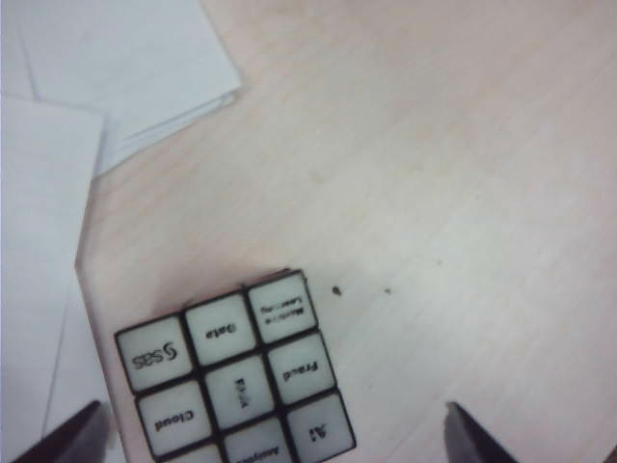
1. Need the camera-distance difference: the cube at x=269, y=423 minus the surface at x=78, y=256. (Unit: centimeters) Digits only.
-4.6
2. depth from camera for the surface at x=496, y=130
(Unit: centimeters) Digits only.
21.3
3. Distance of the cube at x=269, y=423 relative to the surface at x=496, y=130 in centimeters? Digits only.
16.8
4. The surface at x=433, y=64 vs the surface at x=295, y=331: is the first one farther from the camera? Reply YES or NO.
YES
